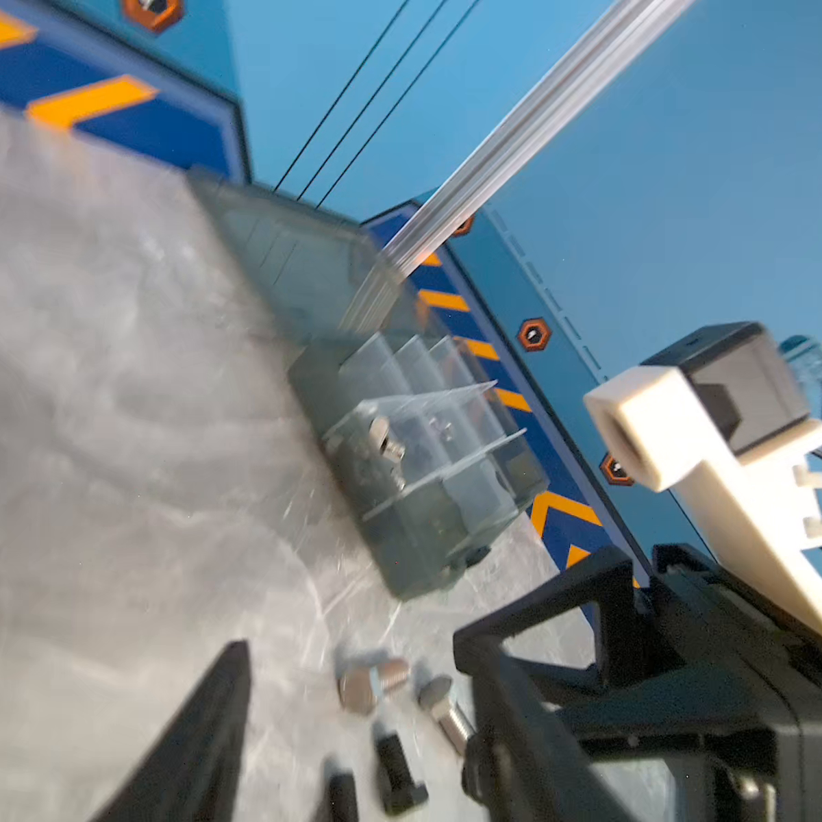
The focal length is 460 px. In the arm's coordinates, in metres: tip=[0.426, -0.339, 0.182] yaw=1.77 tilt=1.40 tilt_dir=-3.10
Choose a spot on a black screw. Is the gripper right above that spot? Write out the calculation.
Black screw: at (409, 794)
Where the gripper would land: (68, 812)
Offset right in the image ≈ 0.159 m
Offset up in the image ≈ 0.022 m
Image right, in the arm's axes = (cos(yaw), sin(yaw)) = (cos(1.77), sin(1.77)) = (-0.198, 0.980)
Image up, in the arm's axes = (-sin(yaw), cos(yaw)) = (-0.980, -0.198)
Move = offset right · image right + offset up · image up = 0.159 · (-0.198, 0.980) + 0.022 · (-0.980, -0.198) = (-0.053, 0.151) m
New position = tip + move = (0.426, -0.339) + (-0.053, 0.151) = (0.373, -0.188) m
Distance to move = √((-0.053)² + 0.151²) = 0.160 m
Lined up (within 0.02 m)? 0.160 ≥ 0.02, so no
